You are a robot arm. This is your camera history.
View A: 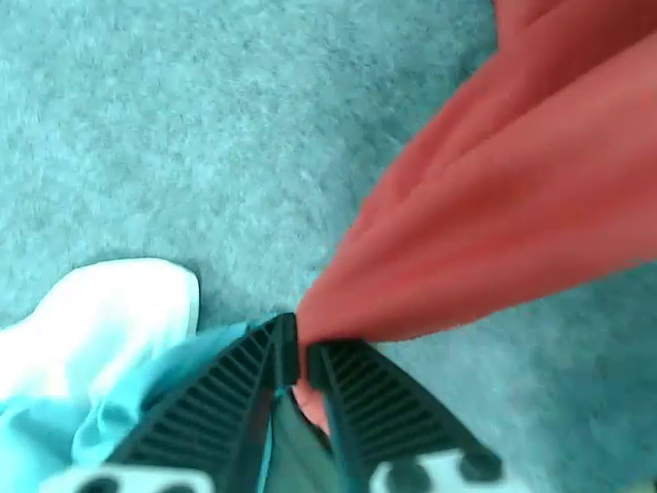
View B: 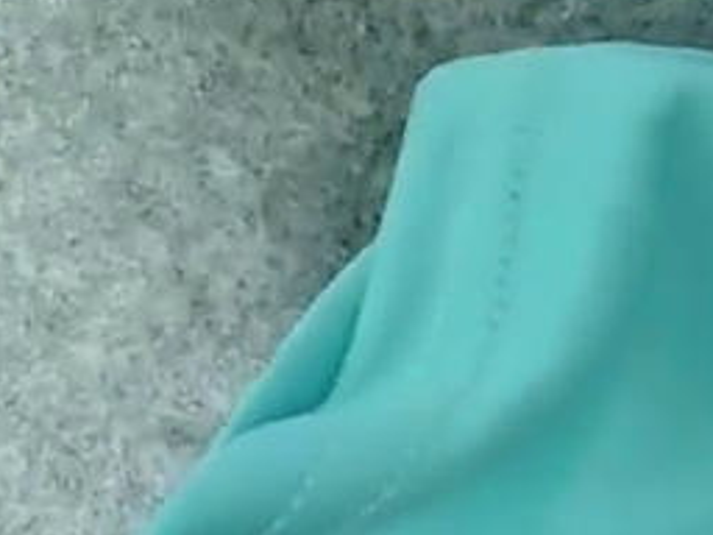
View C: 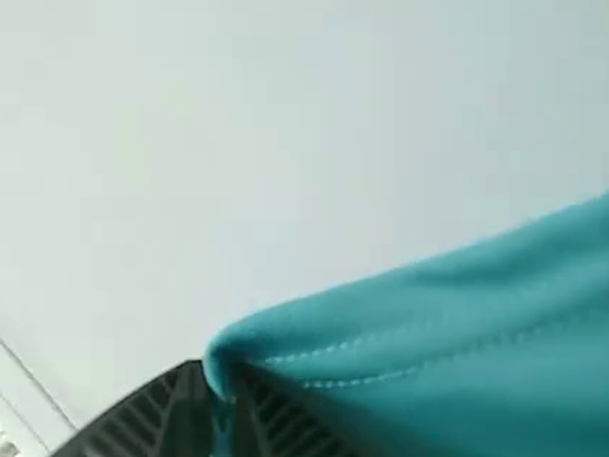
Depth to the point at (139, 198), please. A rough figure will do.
Looks like 40 cm.
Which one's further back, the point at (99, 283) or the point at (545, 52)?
I think the point at (99, 283).
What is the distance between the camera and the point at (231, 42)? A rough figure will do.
It's 37 cm away.
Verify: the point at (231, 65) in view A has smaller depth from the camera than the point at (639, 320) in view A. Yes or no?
no
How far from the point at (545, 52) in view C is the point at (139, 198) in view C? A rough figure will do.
approx 24 cm
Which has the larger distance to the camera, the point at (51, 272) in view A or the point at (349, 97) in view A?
The point at (51, 272) in view A is deeper.
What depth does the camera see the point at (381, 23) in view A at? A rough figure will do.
Looks like 23 cm.
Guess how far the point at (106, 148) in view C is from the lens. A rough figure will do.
Close to 39 cm.
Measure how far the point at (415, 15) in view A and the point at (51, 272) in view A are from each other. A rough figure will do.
They're about 26 cm apart.
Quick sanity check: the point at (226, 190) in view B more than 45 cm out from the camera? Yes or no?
no
